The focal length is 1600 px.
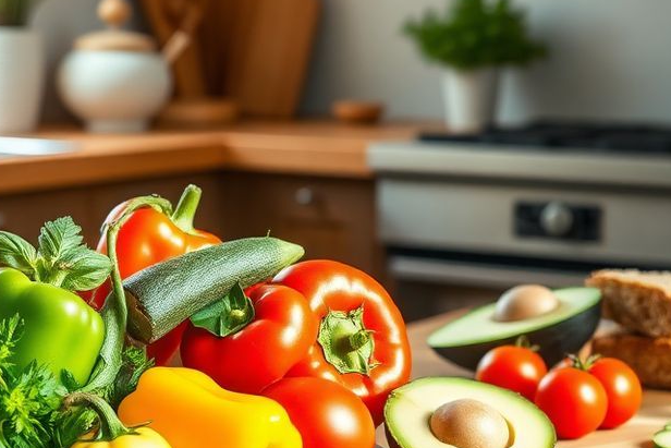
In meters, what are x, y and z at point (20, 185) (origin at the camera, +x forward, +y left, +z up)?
(2.82, 0.56, 0.07)

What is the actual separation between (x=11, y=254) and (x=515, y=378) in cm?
48

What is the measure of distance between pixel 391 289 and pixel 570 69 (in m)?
0.77

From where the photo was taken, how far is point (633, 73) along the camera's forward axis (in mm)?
3560

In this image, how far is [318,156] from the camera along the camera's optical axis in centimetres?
320

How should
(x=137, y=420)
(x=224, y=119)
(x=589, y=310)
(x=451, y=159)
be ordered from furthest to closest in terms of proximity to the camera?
(x=224, y=119), (x=451, y=159), (x=589, y=310), (x=137, y=420)

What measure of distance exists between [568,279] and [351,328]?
6.14 feet

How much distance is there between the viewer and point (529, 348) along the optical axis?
4.53 ft

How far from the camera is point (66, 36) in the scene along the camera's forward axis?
3.76 metres

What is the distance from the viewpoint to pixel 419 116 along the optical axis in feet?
12.6

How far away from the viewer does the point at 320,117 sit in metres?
3.93

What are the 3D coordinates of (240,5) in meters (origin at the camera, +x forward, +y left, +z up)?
(3.98, 0.24, 0.54)

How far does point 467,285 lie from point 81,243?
216cm

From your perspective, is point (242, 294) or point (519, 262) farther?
point (519, 262)

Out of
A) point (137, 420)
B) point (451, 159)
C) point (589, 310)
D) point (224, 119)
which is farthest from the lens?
point (224, 119)

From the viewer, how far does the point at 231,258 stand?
1.05m

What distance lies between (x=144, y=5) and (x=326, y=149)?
37.2 inches

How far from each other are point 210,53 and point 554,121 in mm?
929

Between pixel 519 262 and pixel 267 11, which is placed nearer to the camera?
pixel 519 262

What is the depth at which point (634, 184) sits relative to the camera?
9.35ft

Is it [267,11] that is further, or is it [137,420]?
[267,11]

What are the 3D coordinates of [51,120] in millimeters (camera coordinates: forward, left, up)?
(3764, 667, 243)

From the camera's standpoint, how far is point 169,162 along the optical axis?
318 cm
